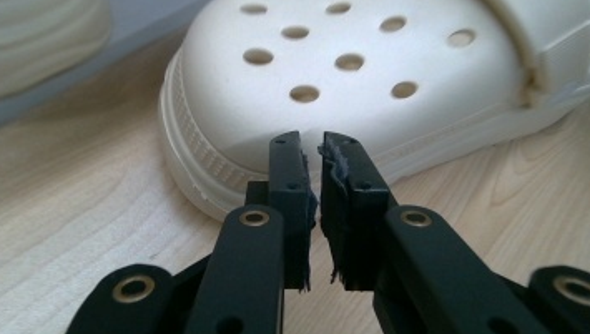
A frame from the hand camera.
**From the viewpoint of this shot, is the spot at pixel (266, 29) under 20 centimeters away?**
Yes.

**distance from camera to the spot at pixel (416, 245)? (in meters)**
Estimated at 0.066 meters.

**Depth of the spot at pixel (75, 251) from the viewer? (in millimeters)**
About 133 millimeters from the camera.

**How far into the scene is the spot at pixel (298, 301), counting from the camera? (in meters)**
Somewhere near 0.150 meters.

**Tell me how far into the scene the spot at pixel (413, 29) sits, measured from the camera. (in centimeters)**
I'd estimate 12.0 centimeters.

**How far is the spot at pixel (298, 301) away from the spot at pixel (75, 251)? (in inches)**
Just about 3.5 inches.

